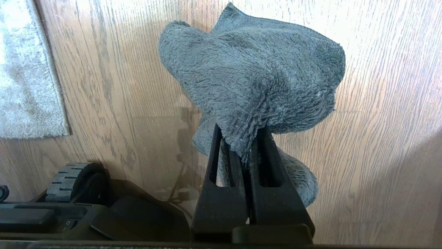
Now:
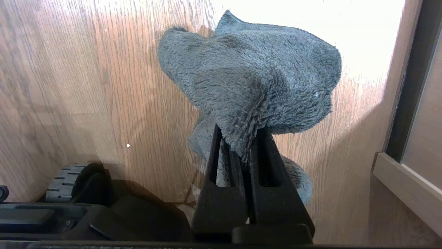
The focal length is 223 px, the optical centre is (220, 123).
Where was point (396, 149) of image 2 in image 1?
out of view
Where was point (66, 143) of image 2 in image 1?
[141, 146]
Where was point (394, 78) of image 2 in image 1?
out of view
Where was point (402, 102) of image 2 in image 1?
out of view
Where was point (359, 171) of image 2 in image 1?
[431, 177]
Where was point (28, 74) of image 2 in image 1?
[112, 76]
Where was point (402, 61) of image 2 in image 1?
out of view
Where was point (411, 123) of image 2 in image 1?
out of view
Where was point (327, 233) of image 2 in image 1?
[391, 239]
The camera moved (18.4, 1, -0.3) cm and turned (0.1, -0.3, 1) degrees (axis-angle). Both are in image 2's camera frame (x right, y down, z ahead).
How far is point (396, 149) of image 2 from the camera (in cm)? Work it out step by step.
In image 1: out of view, so can't triangulate
Depth by eye ≈ 47.4 cm
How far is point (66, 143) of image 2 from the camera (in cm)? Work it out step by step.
In image 1: (141, 146)
Lens distortion: small
Corrected for the turn = (141, 146) rotated by (-0.1, 0.3, -1) degrees = (143, 148)
Shift in x = 143 − 66 = 77 px
Pixels from centre = 143 − 220 = -77 px
Depth = (focal length × move right − pixels from centre × move ahead) ÷ shift = (223 × 18.4 − (-77) × (-0.3)) ÷ 77 = (4103.2 − 23.1) ÷ 77 = 4080.1 ÷ 77 = 53.0 cm
